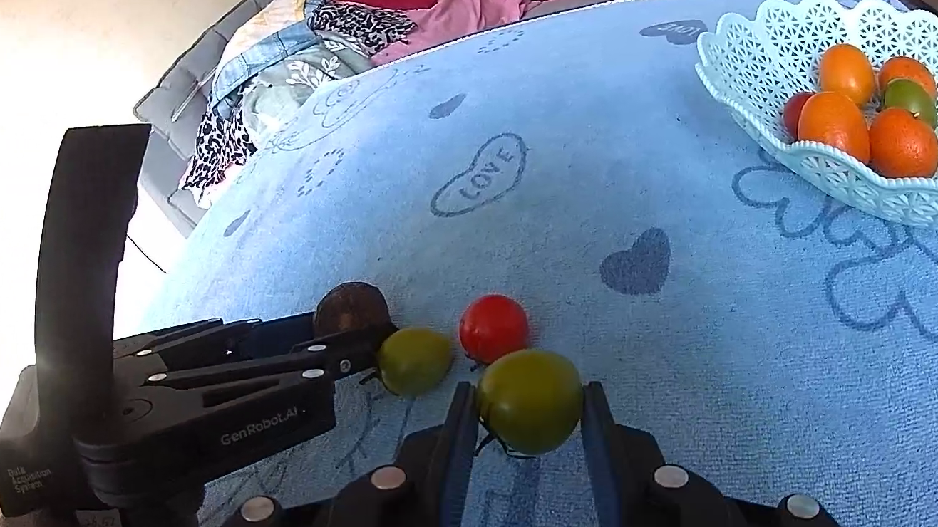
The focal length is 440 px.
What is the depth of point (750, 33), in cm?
20.5
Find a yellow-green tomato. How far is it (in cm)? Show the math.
Location: (415, 359)
Opposite edges: (377, 360), (452, 364)
Size in pixels = √((452 - 377)² + (364 - 360)²) = 75 px
True size ≈ 3.1 cm
Distance from the camera = focal length · true size / size in pixels = 440 · 3.1 / 75 = 18.2 cm
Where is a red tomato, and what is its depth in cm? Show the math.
Location: (493, 327)
Opposite edges: (457, 343), (525, 312)
Size in pixels = √((525 - 457)² + (343 - 312)²) = 75 px
True size ≈ 3.0 cm
Distance from the camera = focal length · true size / size in pixels = 440 · 3.0 / 75 = 17.6 cm
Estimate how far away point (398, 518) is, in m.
0.07
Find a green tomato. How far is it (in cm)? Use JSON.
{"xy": [529, 401], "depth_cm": 11.0}
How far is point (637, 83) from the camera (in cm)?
28.3
